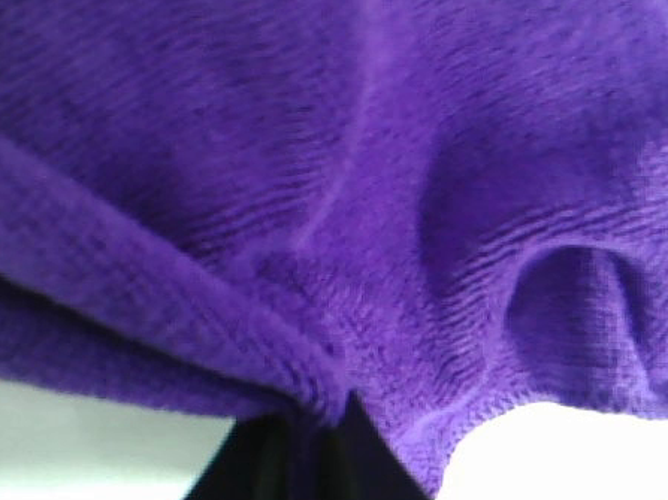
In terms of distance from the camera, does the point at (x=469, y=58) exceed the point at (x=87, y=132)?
yep

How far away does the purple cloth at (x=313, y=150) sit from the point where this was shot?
around 4.0 in

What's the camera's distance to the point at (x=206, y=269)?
around 3.9 in

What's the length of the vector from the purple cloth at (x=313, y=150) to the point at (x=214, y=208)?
around 0.6 in

